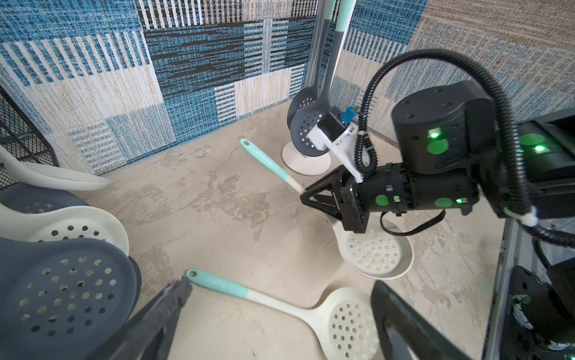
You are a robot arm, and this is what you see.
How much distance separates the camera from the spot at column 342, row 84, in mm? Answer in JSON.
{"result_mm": 764}

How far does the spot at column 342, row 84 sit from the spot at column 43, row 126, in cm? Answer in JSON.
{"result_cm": 82.2}

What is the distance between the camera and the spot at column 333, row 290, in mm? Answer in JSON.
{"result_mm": 350}

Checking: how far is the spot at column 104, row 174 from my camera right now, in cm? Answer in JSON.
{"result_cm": 47.9}

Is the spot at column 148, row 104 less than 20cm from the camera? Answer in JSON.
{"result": false}

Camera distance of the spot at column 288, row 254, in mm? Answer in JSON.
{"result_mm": 385}

